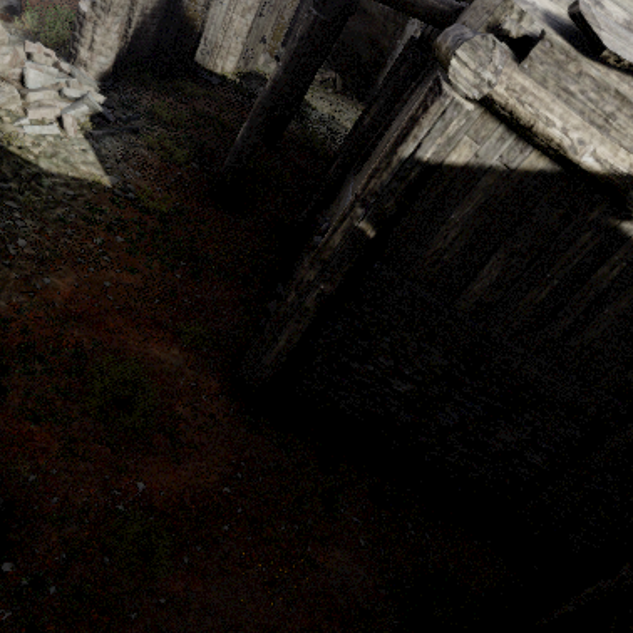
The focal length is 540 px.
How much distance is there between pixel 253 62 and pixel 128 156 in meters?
12.0

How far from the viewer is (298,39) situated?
35.2 ft

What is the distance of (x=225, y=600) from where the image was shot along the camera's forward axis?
216 inches

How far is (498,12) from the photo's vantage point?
6.40 meters

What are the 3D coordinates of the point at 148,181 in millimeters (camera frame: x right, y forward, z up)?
(-3469, 11279, 2638)

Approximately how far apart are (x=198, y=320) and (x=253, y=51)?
16002mm

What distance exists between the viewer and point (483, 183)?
6871 millimetres

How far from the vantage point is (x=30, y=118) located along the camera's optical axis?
10718mm

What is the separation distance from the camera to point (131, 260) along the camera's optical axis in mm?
9136

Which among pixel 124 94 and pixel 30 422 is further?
pixel 124 94

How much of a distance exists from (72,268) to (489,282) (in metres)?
6.07

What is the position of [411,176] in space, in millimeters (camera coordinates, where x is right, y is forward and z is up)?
(1061, 6651, 1550)

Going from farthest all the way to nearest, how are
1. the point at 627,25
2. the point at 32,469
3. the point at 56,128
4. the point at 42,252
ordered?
the point at 56,128
the point at 42,252
the point at 627,25
the point at 32,469

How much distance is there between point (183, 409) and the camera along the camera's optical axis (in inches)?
289

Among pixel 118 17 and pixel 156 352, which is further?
pixel 118 17

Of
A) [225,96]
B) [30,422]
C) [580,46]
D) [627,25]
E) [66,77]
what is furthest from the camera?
[225,96]

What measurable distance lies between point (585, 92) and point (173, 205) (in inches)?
293

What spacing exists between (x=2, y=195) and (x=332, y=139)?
1311 cm

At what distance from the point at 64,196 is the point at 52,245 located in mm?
1412

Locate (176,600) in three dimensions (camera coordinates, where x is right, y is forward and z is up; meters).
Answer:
(-1.52, 5.28, -3.06)

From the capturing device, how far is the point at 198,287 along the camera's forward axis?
31.4ft

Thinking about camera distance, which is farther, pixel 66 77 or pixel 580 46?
pixel 66 77

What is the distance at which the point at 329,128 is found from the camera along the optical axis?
20912 mm
